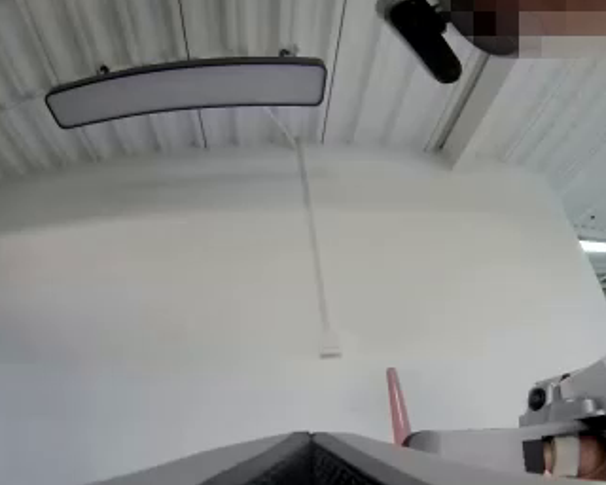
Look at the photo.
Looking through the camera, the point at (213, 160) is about 189.2 cm away.
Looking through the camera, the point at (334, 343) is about 118.4 cm away.
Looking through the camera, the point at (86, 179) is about 177.9 cm away.
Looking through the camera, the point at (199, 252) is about 146.0 cm away.
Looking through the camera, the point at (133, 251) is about 144.8 cm away.
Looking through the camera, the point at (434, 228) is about 167.5 cm away.
